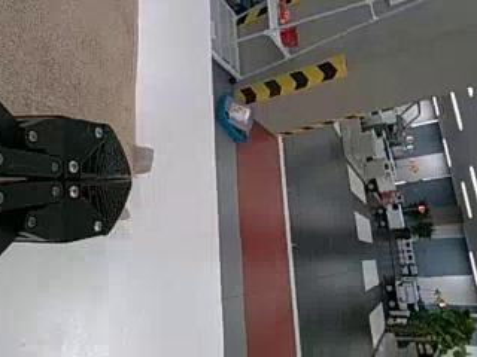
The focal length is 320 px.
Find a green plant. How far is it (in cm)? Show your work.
Pixel: (443, 327)
Opposite edges: (389, 327), (471, 334)
Size in the image = sqrt((471 - 389)**2 + (334 - 327)**2) = 82 px
Actual size ~ 184.8 cm
Depth = focal length * actual size / size in the image = 320 * 184.8 / 82 = 721.2 cm
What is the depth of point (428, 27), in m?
1.780
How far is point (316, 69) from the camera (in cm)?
206.9
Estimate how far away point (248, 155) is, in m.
2.481
